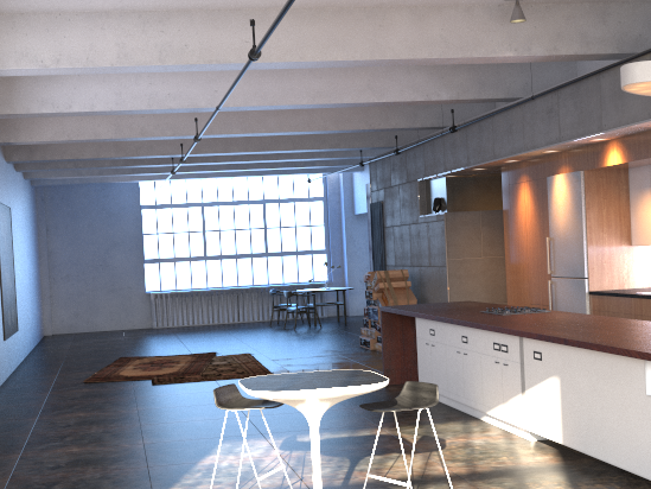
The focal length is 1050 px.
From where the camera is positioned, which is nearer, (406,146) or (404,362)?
(404,362)

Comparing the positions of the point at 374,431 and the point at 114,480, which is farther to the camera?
the point at 374,431

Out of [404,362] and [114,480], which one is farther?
[404,362]

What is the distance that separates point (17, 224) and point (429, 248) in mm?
7751

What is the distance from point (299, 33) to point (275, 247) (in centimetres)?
1637

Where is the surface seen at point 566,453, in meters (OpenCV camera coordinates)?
(1.88, 1.64, 8.23)

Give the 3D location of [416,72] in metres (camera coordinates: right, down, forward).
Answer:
(1.12, -2.12, 13.18)

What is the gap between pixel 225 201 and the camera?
25.9 metres

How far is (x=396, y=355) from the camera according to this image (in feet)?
42.1

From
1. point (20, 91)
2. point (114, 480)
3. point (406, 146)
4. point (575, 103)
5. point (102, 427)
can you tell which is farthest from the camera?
point (406, 146)

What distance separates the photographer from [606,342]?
723cm

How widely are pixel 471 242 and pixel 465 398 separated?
5878 millimetres

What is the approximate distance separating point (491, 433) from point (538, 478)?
1.82 m

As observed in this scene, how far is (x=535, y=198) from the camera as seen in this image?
13678 mm

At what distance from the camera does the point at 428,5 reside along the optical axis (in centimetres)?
1020

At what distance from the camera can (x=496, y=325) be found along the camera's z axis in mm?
9083

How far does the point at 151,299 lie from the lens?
25177 mm

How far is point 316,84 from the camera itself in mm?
12924

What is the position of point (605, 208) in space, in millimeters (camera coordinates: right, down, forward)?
(3231, -412, 12327)

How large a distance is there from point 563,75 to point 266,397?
29.7 ft

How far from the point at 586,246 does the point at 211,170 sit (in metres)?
11.4

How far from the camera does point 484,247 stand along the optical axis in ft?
52.2

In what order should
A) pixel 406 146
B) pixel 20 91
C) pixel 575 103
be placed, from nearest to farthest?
pixel 575 103 → pixel 20 91 → pixel 406 146
